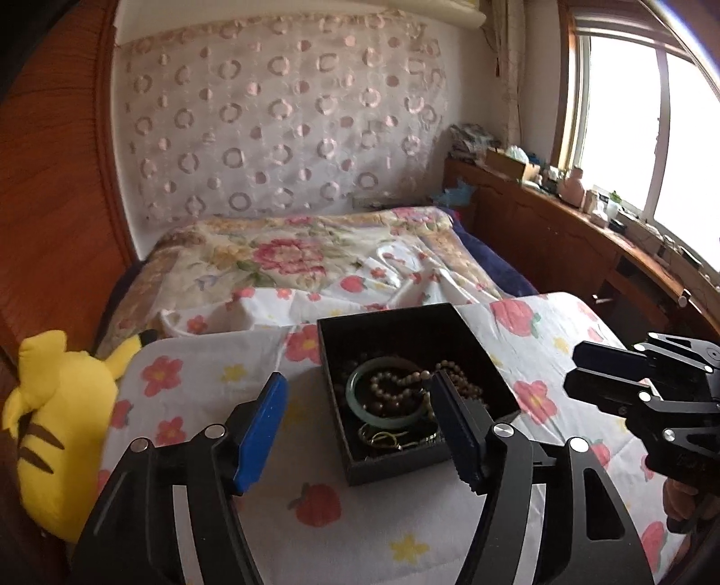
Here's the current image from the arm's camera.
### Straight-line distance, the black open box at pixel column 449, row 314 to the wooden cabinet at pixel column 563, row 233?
1.362 m

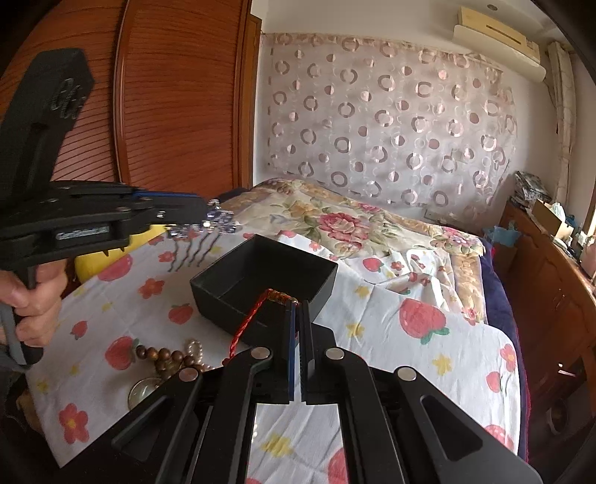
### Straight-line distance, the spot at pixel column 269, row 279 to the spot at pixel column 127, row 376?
0.233 m

